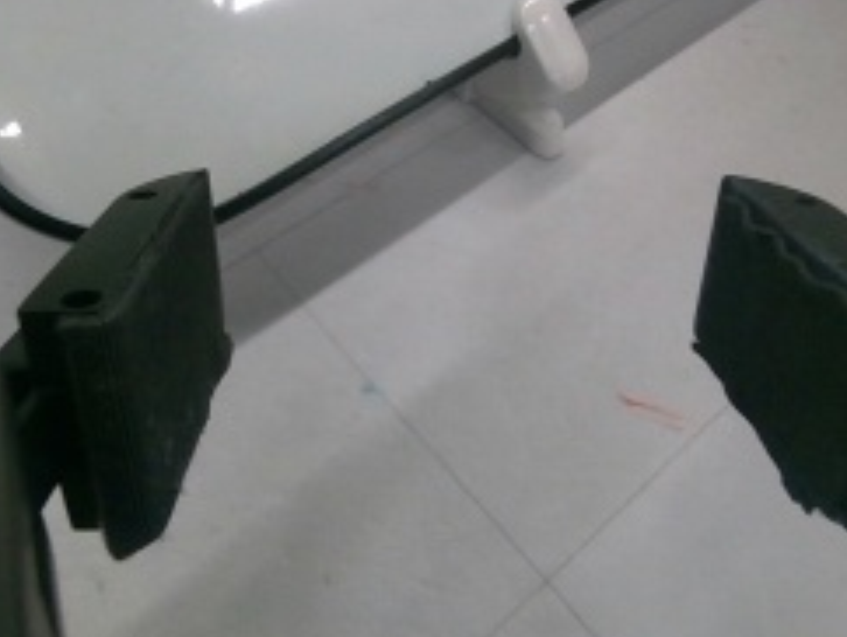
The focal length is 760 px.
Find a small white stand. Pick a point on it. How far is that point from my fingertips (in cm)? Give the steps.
Where the fingertips would meet: pixel (450, 264), depth ≈ 10.8 cm
Small white stand: pixel (523, 85), depth ≈ 17.7 cm
Ahead = object depth - fingertip depth = 17.7 - 10.8 = 6.9 cm
Right of the fingertips ≈ 2.0 cm
Down from the fingertips ≈ -4.5 cm
Total distance = sqrt(ahead^2 + right^2 + down^2) = sqrt(6.9^2 + 2.0^2 + (-4.5)^2) = 8.5 cm
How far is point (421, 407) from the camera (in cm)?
15.3
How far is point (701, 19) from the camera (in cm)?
22.3
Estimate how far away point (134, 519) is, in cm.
8.1
